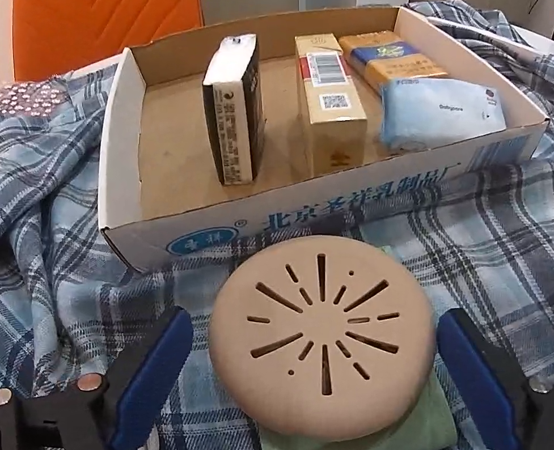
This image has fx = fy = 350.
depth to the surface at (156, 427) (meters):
0.115
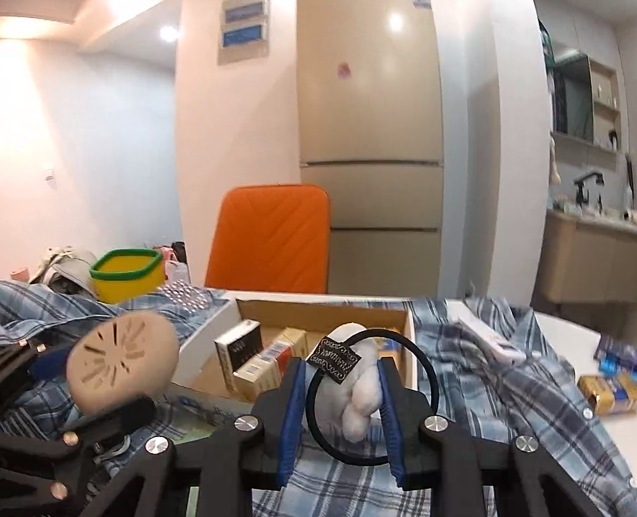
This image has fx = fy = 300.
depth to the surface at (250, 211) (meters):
0.755
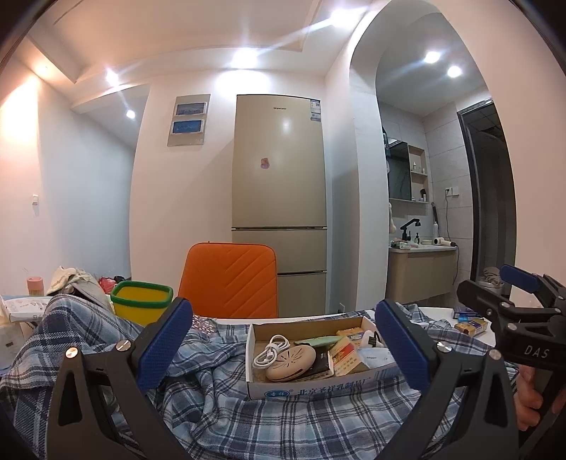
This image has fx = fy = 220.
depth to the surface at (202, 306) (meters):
0.703
